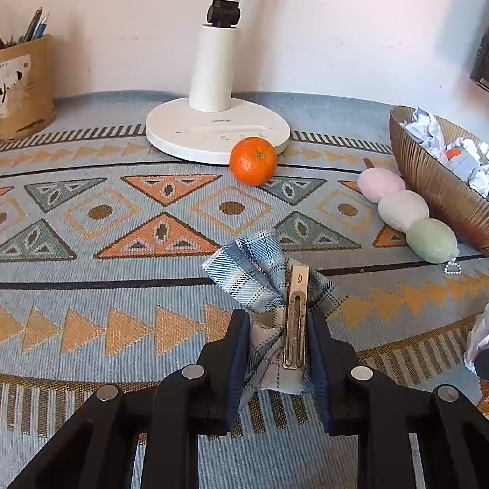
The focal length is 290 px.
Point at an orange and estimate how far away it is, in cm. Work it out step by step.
Location: (254, 160)
Edge pixels: (229, 161), (276, 161)
Apparent size = 276 − 229 = 47 px
Physical size ≈ 3.8 cm
Depth = focal length × physical size ÷ apparent size = 290 × 3.8 ÷ 47 = 23.4 cm
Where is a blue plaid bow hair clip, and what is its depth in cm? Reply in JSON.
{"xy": [275, 302], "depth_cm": 12.5}
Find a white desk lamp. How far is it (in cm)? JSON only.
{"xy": [216, 129], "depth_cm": 26.4}
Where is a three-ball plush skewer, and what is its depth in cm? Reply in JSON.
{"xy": [403, 211], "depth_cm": 21.6}
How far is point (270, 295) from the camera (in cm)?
12.5
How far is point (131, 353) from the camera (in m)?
0.122
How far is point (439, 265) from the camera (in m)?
0.220
